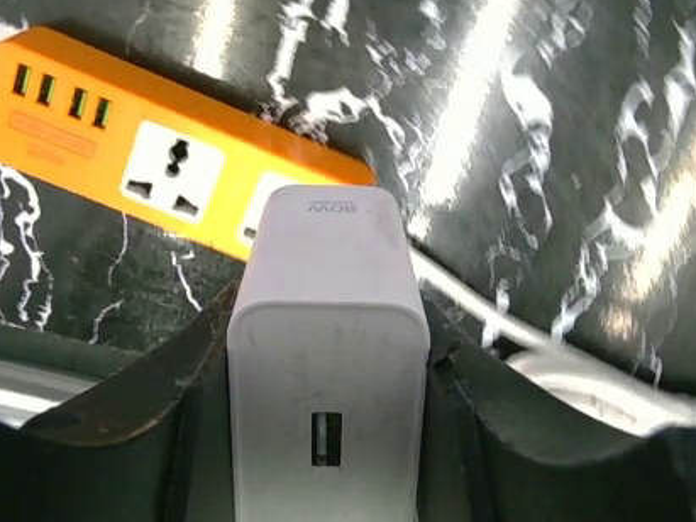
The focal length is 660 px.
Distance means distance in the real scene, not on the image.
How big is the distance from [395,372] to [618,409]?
248mm

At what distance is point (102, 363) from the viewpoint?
0.343 m

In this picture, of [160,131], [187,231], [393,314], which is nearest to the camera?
[393,314]

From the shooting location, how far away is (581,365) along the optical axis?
31.5cm

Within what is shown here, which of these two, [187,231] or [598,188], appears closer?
[187,231]

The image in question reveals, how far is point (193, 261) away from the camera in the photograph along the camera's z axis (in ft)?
1.018

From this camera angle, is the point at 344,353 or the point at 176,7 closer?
the point at 344,353

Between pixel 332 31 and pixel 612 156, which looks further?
pixel 612 156

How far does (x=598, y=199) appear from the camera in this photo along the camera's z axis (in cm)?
29.2

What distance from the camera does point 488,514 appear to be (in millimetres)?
75

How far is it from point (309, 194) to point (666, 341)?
254 mm

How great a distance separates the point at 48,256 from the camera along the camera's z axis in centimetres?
31.0

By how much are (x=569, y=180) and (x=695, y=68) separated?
0.066 m

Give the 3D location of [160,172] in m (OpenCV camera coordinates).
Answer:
(-0.074, -0.035, 0.256)

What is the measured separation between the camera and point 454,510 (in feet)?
0.304

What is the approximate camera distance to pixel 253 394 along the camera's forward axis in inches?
4.16

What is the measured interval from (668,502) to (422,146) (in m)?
0.247

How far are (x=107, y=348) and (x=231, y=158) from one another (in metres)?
0.142

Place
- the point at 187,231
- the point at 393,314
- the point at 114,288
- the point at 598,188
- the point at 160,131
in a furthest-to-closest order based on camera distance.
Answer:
the point at 114,288 > the point at 598,188 > the point at 187,231 > the point at 160,131 > the point at 393,314

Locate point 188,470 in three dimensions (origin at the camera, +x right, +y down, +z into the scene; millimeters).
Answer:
(-17, 23, 74)

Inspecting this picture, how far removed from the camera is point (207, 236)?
0.269 m

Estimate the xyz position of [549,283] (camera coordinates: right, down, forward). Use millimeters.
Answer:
(95, 11, 313)

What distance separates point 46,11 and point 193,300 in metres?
0.143
